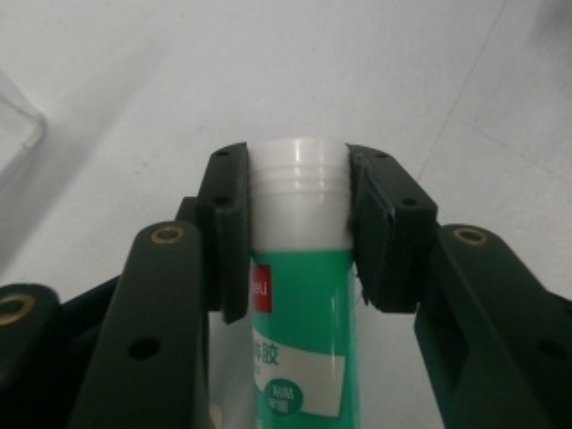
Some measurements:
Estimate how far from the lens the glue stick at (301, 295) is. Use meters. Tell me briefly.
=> It's 0.078 meters away.
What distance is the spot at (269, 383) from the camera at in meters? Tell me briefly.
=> Roughly 0.078 meters from the viewpoint.
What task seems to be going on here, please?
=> Gripping a glue stick
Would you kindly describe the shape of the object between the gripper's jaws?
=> A cylinder
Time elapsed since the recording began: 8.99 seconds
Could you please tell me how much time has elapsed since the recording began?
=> 8.99 seconds
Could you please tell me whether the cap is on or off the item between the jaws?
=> The white cap is on, so the item is closed.
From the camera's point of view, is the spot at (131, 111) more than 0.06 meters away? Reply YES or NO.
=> YES
